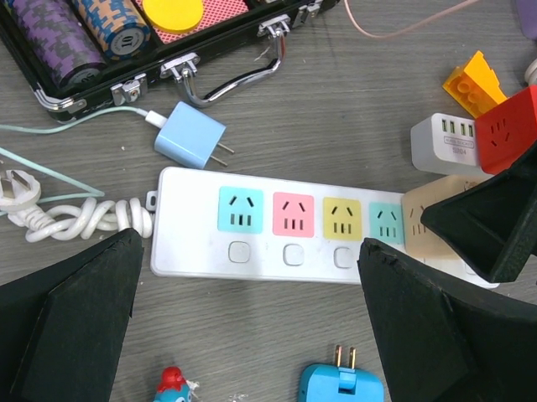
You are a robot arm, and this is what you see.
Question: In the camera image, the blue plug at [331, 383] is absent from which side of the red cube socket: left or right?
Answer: right

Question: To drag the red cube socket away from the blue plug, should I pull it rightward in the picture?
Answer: yes

